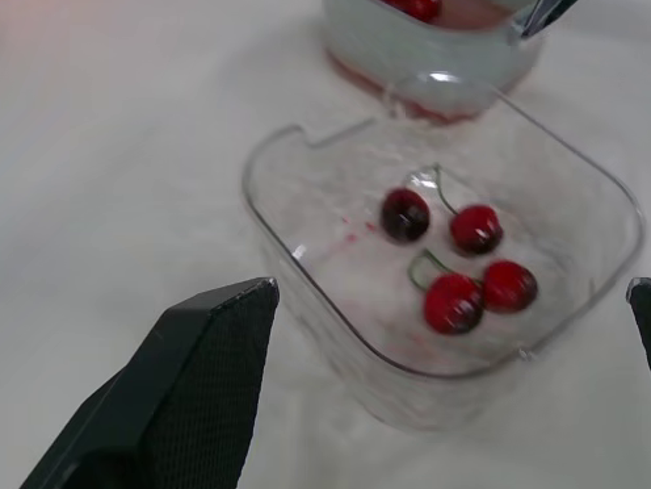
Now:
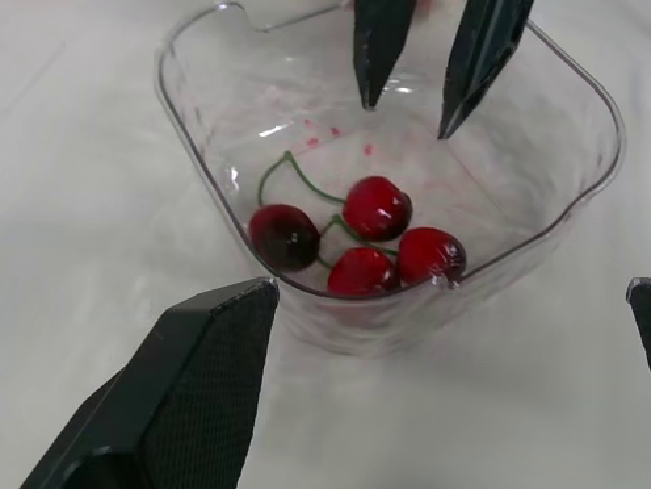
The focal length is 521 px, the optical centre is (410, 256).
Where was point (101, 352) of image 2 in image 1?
hidden
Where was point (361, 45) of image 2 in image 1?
moved
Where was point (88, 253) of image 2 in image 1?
hidden
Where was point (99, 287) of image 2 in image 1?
hidden
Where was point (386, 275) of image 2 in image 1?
moved
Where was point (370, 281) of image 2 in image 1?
moved
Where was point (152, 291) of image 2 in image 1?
hidden
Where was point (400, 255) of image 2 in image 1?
moved
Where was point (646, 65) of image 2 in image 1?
out of view
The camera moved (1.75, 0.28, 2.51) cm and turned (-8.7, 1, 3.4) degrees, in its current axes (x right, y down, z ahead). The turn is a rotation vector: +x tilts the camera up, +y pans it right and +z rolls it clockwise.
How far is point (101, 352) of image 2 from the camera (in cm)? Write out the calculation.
Match in image 1: hidden, so can't triangulate
Depth by eye: about 21.1 cm
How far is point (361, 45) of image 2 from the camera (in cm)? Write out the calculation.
Match in image 1: it moved, so can't triangulate
Depth by eye: about 18.3 cm
